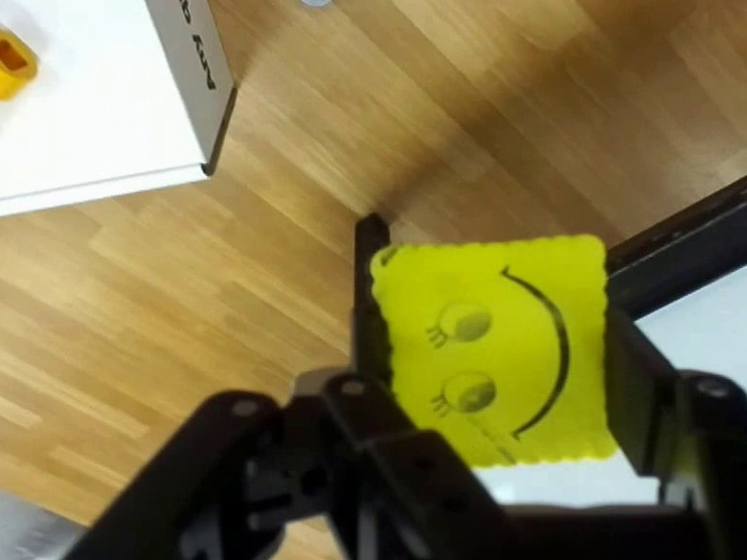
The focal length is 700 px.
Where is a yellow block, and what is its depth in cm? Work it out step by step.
Pixel: (493, 305)
Endpoints: (487, 245), (499, 464)
Size in pixels = √((499 − 487)² + (464 − 245)²) = 219 px
Physical size ≈ 4.8 cm
Depth = focal length × physical size ÷ size in pixels = 700 × 4.8 ÷ 219 = 15.3 cm
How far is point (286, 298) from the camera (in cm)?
61.7
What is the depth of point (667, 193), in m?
0.537
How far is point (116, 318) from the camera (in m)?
0.634
